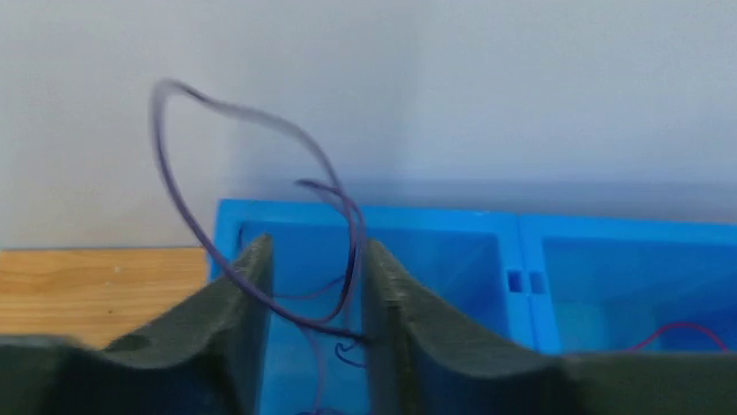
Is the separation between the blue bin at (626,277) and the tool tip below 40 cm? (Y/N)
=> Y
